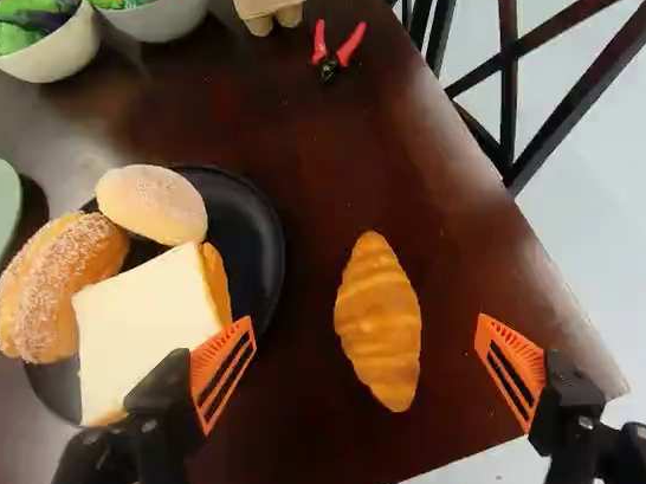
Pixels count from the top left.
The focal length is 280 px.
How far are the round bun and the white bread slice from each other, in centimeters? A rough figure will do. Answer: 10
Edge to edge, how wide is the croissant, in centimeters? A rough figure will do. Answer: 7
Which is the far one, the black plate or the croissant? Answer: black plate
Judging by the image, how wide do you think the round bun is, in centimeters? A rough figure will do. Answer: 7
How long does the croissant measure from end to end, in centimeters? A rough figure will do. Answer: 13
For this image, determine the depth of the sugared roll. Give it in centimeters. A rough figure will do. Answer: 22
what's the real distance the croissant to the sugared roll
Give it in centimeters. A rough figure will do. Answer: 26
